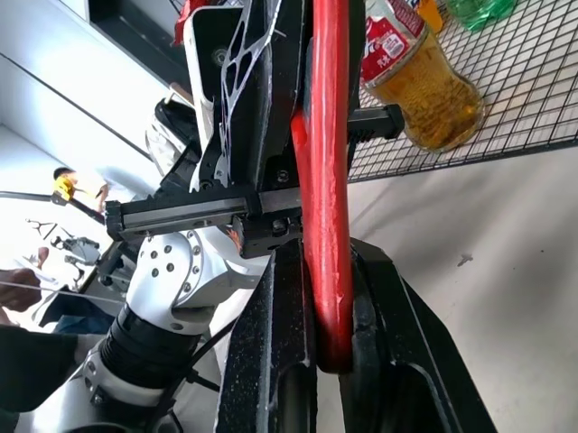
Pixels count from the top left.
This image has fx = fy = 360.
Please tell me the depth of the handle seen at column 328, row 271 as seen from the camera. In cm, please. About 6.6 centimetres
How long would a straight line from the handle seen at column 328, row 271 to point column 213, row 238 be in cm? About 11.5 centimetres
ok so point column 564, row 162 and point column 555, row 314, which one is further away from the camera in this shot Point column 564, row 162
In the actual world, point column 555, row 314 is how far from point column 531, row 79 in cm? About 15.0 centimetres
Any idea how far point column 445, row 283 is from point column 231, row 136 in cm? About 13.9 centimetres
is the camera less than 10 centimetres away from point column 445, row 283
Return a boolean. False
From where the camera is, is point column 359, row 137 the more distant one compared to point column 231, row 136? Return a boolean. True
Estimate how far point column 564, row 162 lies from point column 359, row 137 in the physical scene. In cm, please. About 10.6 centimetres
